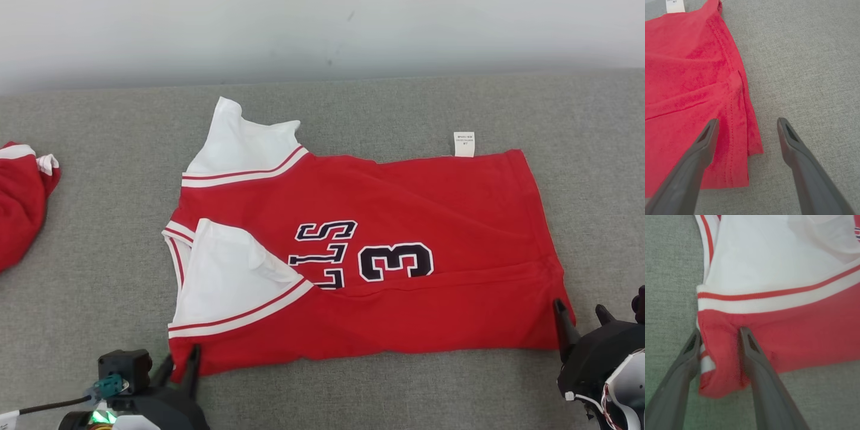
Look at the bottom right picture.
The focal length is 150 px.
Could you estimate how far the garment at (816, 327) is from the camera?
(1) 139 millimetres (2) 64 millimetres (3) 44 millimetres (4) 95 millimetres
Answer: (1) 139 millimetres
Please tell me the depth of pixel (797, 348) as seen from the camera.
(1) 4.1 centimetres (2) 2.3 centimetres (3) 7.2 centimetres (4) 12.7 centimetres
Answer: (4) 12.7 centimetres
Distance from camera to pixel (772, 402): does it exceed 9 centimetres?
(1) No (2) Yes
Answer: (1) No
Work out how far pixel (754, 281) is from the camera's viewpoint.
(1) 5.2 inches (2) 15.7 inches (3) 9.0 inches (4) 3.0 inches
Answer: (1) 5.2 inches
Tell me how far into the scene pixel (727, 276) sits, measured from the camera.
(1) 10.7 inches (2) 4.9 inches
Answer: (2) 4.9 inches
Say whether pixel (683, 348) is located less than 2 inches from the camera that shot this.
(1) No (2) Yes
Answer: (1) No
